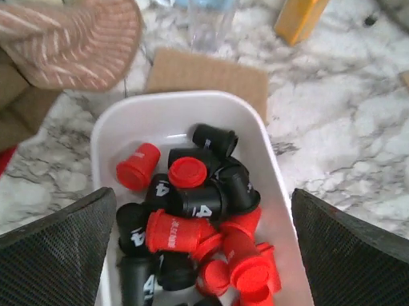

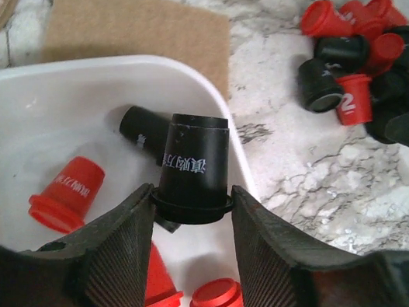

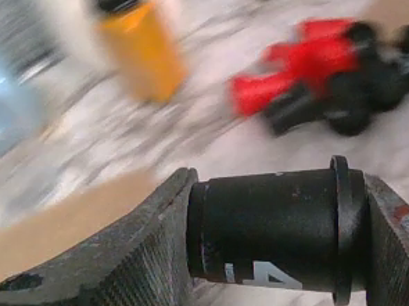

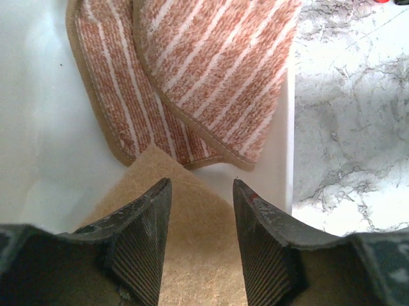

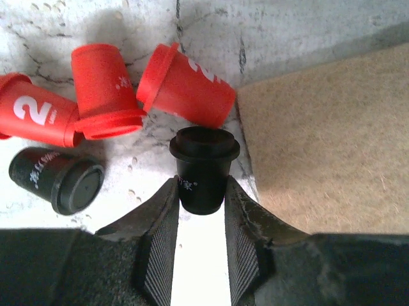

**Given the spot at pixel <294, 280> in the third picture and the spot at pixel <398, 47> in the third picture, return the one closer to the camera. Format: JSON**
{"value": "spot at pixel <294, 280> in the third picture"}

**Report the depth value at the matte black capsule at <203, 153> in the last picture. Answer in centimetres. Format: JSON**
{"value_cm": 11.8}

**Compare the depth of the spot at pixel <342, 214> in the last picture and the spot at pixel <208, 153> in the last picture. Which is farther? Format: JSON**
{"value": "spot at pixel <342, 214> in the last picture"}

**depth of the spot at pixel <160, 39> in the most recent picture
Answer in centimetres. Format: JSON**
{"value_cm": 13.7}

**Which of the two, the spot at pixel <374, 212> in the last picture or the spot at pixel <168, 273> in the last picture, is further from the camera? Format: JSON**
{"value": "spot at pixel <374, 212> in the last picture"}

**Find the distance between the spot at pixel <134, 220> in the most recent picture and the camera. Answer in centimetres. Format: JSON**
{"value_cm": 8.4}

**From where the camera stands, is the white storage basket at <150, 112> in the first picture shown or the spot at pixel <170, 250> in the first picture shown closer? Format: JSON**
{"value": "spot at pixel <170, 250> in the first picture shown"}

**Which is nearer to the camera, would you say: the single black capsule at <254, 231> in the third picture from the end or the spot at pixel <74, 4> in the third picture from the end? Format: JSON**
{"value": "single black capsule at <254, 231> in the third picture from the end"}

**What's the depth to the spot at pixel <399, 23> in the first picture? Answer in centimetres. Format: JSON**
{"value_cm": 52.5}

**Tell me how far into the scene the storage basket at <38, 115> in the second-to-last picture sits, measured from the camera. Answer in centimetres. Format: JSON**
{"value_cm": 15.3}

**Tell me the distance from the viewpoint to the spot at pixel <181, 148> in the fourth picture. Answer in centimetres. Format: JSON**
{"value_cm": 18.7}

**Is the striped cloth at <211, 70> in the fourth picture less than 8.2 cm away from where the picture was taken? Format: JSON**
{"value": false}

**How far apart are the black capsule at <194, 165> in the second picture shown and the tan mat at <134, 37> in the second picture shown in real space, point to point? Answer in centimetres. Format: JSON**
{"value_cm": 17.0}

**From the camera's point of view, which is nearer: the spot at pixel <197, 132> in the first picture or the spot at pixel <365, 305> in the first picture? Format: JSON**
{"value": "spot at pixel <365, 305> in the first picture"}

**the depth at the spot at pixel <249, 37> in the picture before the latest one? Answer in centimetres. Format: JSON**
{"value_cm": 13.8}

